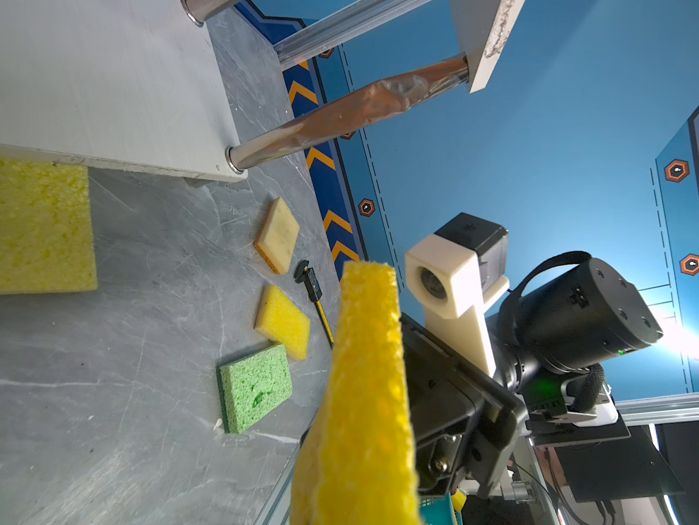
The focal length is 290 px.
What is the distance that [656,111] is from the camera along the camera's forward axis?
0.584 metres

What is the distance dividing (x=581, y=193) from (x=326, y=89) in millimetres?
670

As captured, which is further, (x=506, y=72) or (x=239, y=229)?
(x=506, y=72)

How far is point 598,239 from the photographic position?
0.656m

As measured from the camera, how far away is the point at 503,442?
0.157 metres

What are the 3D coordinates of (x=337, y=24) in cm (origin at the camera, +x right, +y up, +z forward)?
(-2.7, 53.8, 70.4)

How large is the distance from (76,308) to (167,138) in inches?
5.84

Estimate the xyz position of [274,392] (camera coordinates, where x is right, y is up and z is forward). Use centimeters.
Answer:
(-10.0, -16.3, 40.4)

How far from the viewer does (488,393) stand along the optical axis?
0.535ft

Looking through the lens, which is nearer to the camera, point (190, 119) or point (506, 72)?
point (190, 119)

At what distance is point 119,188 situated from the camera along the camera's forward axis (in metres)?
0.289

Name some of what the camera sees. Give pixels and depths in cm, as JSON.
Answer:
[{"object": "grey floor", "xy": [137, 363], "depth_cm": 27.0}]

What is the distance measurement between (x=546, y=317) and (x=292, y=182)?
0.552m

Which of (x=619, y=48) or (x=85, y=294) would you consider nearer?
(x=85, y=294)

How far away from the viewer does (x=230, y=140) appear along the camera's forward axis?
0.353m

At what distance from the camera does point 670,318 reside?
0.640 metres

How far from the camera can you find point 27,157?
183mm

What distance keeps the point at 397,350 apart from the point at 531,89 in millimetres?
800
